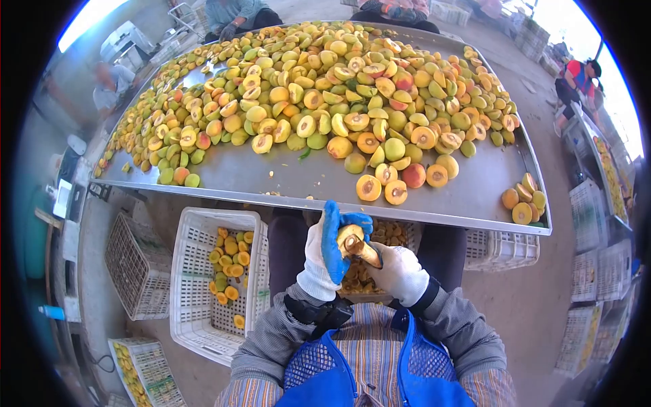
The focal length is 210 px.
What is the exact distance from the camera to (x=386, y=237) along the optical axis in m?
0.679

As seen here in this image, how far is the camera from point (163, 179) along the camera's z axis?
0.508 m

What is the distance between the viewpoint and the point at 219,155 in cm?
57.7

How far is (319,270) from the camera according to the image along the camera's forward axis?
0.272m

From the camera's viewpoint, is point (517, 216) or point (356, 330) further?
point (517, 216)

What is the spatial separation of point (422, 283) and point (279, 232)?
329mm

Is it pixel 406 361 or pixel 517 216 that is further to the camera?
pixel 517 216

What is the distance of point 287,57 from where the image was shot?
0.569 meters

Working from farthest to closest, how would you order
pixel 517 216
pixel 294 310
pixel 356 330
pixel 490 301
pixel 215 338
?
1. pixel 490 301
2. pixel 215 338
3. pixel 517 216
4. pixel 356 330
5. pixel 294 310

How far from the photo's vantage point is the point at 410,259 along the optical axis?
326mm

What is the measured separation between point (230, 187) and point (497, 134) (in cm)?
87.1

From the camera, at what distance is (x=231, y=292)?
0.773m

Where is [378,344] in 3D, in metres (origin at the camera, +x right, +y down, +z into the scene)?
(0.070, 0.202, 0.263)

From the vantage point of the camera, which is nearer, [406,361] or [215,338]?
[406,361]

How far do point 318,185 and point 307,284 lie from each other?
280mm

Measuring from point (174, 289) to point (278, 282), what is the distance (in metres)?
0.482

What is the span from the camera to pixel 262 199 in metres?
0.462

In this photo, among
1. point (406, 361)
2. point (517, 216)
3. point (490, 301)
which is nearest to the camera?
point (406, 361)

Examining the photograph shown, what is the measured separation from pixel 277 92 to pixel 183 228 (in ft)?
1.945

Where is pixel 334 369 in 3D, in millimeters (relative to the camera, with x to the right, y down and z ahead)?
(4, 194, 201)

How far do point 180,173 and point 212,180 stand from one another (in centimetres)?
12.6

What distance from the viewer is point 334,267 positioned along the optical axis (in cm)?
28.1

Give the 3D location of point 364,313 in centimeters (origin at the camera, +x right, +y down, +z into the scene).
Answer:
(6.7, 21.0, 38.7)
